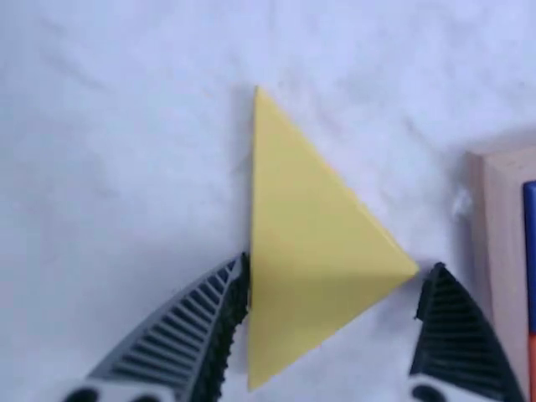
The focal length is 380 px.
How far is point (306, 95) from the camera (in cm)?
10.1
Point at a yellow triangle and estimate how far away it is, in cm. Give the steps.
Location: (327, 261)
Opposite edges: (251, 239), (394, 242)
Apparent span = √((394 - 251)² + (242 - 239)²) = 143 px
Real span ≈ 4.2 cm
Depth = focal length · real span / apparent span = 380 · 4.2 / 143 = 11.2 cm
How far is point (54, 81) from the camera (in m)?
0.101
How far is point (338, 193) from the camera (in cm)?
10.9
